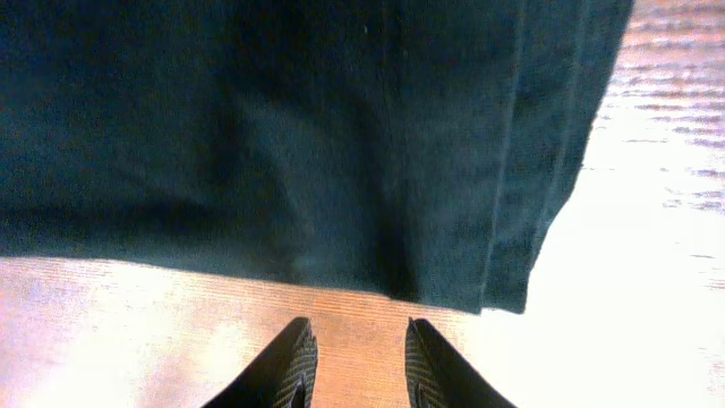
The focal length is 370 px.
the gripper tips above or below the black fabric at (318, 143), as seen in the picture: below
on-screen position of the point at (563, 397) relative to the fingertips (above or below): below
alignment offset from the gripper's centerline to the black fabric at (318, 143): left: 1 cm and up: 5 cm
